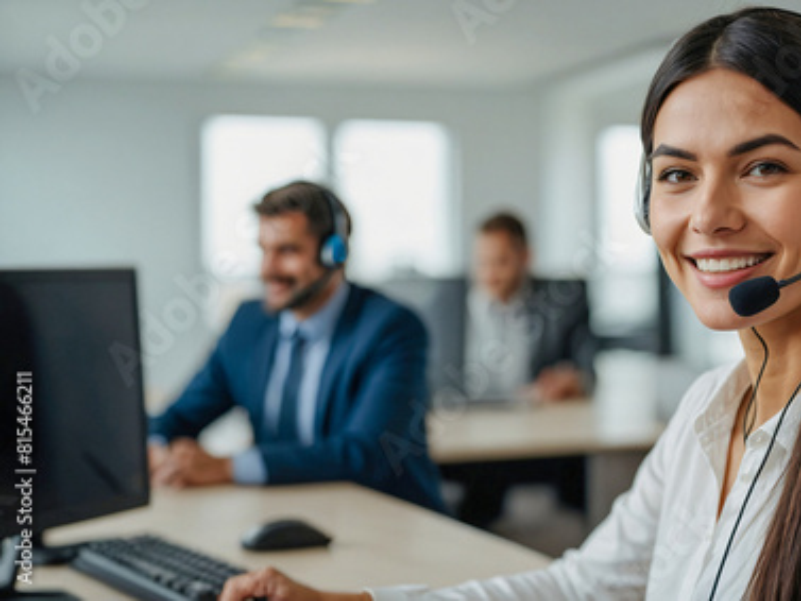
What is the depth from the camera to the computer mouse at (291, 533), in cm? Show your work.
Edge pixels: (240, 541), (329, 536)
Real size across the line of sight ≈ 14.0 cm
Size in pixels = sqrt((329 - 240)^2 + (541 - 536)^2) = 89 px
Focal length ≈ 1110 px
Depth = focal length * real size / size in pixels = 1110 * 14.0 / 89 = 174.6 cm
